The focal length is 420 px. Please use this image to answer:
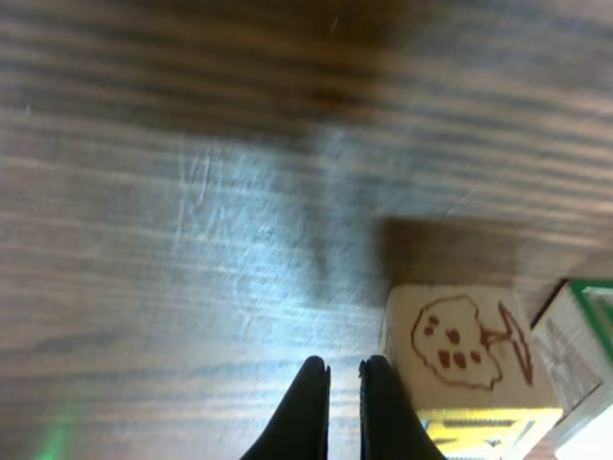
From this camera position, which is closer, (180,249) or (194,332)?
(180,249)

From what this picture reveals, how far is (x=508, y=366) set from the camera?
0.265 feet

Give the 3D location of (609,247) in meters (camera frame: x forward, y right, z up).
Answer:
(0.086, 0.067, -0.004)

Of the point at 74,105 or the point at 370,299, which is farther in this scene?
the point at 370,299

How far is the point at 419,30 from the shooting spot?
5.9 cm

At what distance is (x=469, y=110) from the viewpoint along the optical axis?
6.7 cm

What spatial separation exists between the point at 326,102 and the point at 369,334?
67 millimetres

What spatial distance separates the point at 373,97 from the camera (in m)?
0.066

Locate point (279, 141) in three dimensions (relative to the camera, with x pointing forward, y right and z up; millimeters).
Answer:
(73, -5, 15)

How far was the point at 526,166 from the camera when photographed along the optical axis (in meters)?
0.073

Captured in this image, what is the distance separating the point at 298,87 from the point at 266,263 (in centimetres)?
4.2

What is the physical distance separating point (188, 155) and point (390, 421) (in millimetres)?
56

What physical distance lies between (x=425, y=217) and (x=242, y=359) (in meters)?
0.070

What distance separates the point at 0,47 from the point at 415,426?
0.084m

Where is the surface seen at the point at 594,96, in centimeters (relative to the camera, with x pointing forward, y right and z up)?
(6.4, 4.7, 2.2)

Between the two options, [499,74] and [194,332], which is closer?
[499,74]

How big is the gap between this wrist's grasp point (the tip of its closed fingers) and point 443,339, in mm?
26

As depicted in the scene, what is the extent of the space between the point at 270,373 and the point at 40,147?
0.085 metres

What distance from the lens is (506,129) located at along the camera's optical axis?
6.9 cm

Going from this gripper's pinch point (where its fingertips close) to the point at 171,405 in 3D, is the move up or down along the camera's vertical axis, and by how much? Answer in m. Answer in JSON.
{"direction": "down", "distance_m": 0.025}

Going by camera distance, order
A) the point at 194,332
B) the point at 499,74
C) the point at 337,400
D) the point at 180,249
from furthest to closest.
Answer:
the point at 337,400 → the point at 194,332 → the point at 180,249 → the point at 499,74

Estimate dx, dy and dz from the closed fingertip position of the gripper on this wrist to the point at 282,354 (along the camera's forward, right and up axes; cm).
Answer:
(2.4, -1.3, -0.1)

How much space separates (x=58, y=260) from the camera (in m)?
0.095

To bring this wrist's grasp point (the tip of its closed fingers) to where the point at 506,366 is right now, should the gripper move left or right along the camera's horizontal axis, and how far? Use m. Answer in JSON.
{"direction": "right", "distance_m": 0.034}

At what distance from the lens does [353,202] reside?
8.1 cm

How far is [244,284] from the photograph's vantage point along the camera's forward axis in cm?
9.9

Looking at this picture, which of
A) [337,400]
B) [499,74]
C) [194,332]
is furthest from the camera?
[337,400]
